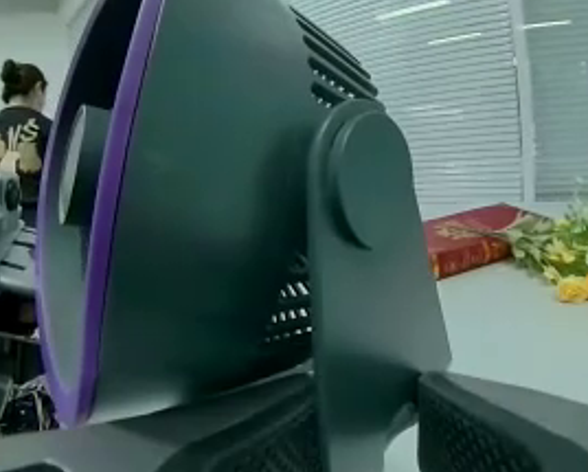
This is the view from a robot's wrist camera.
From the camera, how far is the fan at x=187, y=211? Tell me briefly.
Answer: The estimated depth of the fan at x=187, y=211 from the camera is 7.7 centimeters.
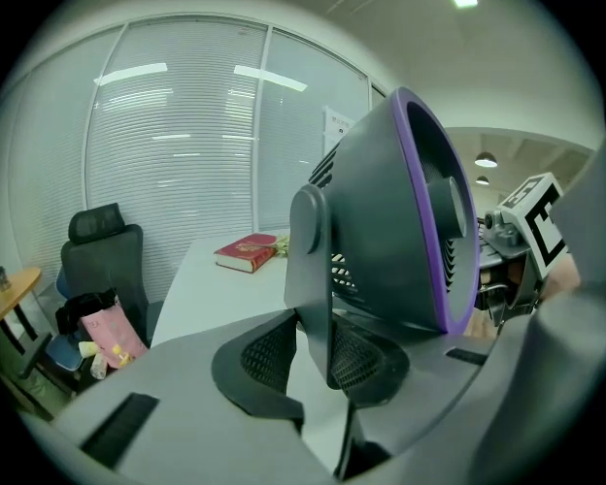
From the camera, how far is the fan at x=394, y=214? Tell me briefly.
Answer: The estimated depth of the fan at x=394, y=214 from the camera is 4.8 centimeters.
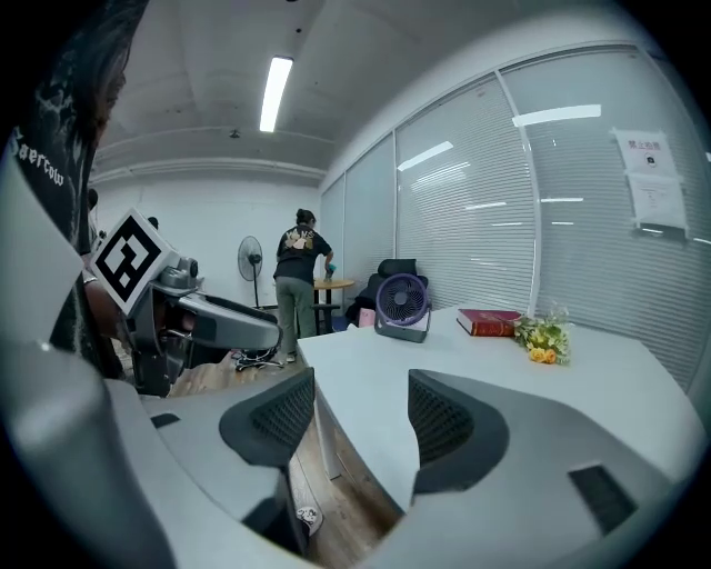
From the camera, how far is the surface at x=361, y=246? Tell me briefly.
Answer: The estimated depth of the surface at x=361, y=246 from the camera is 204.1 centimeters.
